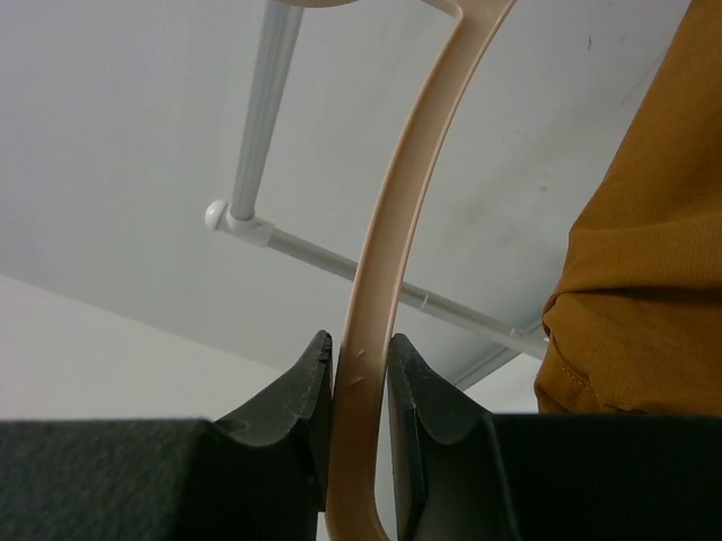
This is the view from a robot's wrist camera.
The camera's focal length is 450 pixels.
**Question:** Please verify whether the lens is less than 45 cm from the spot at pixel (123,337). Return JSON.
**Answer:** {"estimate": false}

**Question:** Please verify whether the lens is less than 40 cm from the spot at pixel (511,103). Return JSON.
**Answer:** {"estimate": false}

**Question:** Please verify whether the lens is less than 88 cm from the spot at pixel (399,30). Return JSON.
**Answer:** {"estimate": true}

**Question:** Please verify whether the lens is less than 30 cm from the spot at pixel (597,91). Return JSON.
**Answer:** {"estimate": false}

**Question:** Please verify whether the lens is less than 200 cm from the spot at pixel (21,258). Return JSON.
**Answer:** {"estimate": true}

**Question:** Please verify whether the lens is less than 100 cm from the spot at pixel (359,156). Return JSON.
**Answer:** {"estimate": true}

